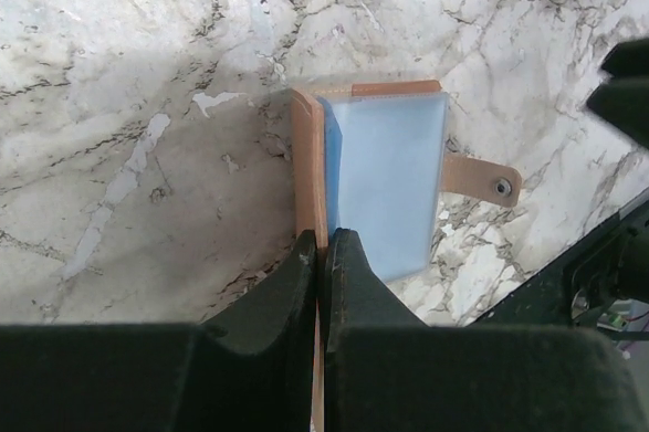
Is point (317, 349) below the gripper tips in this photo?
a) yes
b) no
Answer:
a)
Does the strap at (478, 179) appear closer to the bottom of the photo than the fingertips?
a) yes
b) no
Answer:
b)
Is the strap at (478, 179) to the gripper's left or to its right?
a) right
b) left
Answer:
a)
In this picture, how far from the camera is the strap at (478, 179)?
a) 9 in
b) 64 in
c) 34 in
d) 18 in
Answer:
a)
